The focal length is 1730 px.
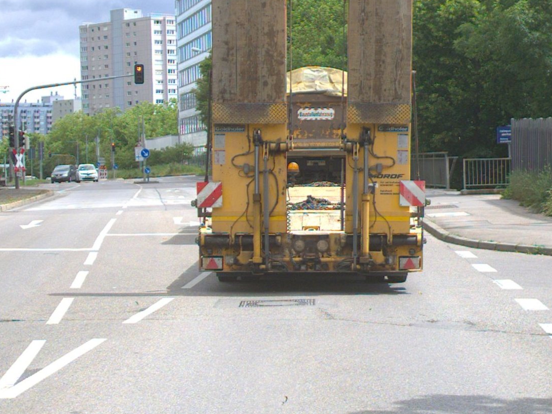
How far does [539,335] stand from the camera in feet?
49.0

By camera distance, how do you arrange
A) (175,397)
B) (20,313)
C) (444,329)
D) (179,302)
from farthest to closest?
(179,302)
(20,313)
(444,329)
(175,397)

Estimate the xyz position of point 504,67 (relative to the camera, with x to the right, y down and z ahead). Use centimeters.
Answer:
(733, -444, 5521)

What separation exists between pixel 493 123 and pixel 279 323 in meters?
46.0

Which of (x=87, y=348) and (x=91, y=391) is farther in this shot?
(x=87, y=348)

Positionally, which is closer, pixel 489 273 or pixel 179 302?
pixel 179 302

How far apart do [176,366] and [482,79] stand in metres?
48.2

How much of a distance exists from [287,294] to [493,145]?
41801 millimetres

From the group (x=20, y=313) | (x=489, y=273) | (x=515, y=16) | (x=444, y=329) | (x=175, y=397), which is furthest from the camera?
(x=515, y=16)

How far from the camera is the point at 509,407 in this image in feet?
35.0

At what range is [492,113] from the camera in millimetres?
61377

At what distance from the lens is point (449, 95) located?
5919cm

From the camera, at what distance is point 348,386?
1157cm

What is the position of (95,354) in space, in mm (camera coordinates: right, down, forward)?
(-1388, 1122, 13346)

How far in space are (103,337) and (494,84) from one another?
46295mm

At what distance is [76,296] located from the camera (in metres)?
19.1

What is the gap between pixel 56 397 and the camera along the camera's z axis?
1084 centimetres

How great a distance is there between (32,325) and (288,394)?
5.16 m

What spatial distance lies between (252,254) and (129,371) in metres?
7.02

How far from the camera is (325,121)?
98.5ft

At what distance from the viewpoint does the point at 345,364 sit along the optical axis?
41.5 ft

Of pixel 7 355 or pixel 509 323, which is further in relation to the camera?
pixel 509 323

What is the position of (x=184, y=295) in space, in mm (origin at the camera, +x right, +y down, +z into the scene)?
(-1021, 974, 19281)
